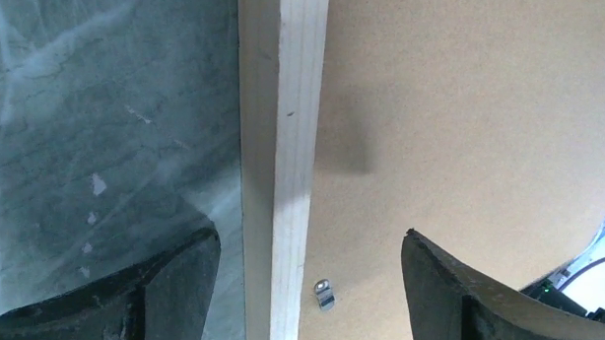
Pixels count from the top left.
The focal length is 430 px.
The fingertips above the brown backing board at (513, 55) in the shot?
no
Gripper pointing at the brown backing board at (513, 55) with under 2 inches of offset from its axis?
no
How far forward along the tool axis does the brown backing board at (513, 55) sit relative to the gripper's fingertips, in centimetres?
8
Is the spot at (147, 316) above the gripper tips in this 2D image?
no
